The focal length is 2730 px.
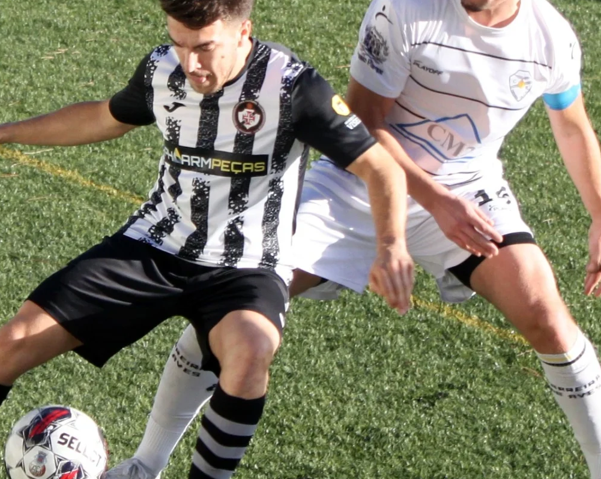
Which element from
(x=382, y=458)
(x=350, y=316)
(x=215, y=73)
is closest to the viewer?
(x=215, y=73)

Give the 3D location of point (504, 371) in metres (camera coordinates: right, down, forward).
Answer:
(0.79, 0.51, 10.60)

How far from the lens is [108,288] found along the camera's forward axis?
797cm

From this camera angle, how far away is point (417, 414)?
999cm

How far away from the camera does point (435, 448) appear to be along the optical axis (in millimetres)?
9587

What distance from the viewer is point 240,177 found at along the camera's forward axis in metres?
8.05

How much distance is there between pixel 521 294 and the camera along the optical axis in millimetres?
8326

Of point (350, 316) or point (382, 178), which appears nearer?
point (382, 178)

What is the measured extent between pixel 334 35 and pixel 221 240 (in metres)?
9.15

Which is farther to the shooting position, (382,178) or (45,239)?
(45,239)

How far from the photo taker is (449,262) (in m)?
8.78

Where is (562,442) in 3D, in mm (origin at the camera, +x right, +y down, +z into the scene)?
(934, 723, 9739)

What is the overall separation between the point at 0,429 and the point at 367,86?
2.00 metres

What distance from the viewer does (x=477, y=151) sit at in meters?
8.86

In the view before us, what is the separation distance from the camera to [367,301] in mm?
11533

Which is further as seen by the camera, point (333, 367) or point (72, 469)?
point (333, 367)

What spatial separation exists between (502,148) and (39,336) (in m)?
6.95

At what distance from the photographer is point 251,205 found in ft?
26.7

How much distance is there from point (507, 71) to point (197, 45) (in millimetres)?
1403

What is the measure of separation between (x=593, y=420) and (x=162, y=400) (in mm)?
1402

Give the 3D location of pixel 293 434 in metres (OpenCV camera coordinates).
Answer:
(-0.03, 0.69, 9.69)

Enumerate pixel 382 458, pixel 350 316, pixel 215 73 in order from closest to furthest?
pixel 215 73 < pixel 382 458 < pixel 350 316

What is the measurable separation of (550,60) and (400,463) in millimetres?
1617
